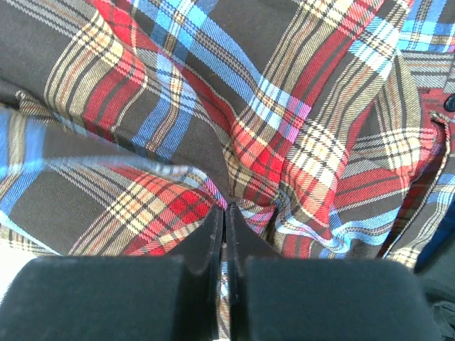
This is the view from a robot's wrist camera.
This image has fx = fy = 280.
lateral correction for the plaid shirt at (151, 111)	left by 4.3cm
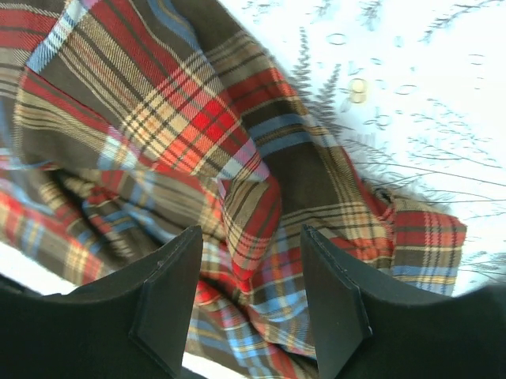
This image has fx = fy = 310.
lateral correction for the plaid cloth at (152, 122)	left by 5.0cm
